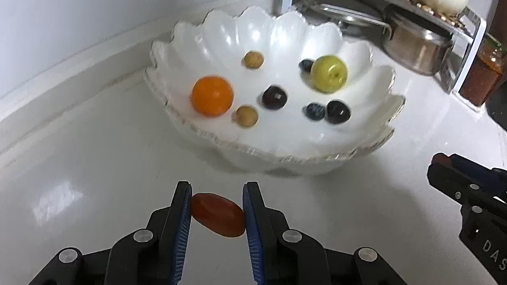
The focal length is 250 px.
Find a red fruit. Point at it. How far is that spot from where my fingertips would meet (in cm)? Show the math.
Where the fingertips would meet: pixel (216, 190), depth ≈ 13.1 cm
Red fruit: pixel (218, 214), depth ≈ 10.7 cm
Ahead = object depth − fingertip depth = 10.7 − 13.1 = -2.4 cm
Right of the fingertips ≈ 0.1 cm
Down from the fingertips ≈ 0.5 cm
Distance = √(ahead² + right² + down²) = √((-2.4)² + 0.1² + 0.5²) = 2.5 cm
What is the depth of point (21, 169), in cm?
22.8
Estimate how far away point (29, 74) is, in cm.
24.7
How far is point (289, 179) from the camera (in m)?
0.226
